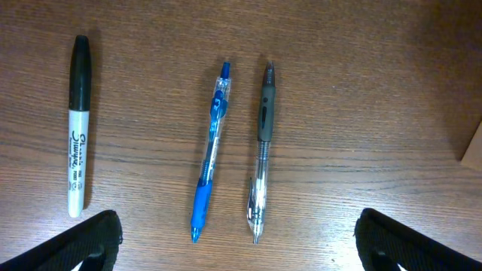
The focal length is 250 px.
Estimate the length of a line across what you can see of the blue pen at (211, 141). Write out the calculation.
Physical size ≈ 14.4 cm
Edges: (193, 241), (227, 62)
Size in the image = sqrt((227 - 193)^2 + (241 - 62)^2) = 182 px
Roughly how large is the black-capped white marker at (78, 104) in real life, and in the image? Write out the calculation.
Physical size ≈ 13.6 cm
Edges: (74, 217), (82, 36)
Size in the image = sqrt((82 - 74)^2 + (217 - 36)^2) = 181 px
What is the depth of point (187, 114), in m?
0.184
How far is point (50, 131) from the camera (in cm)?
18.4
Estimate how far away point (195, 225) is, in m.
0.194
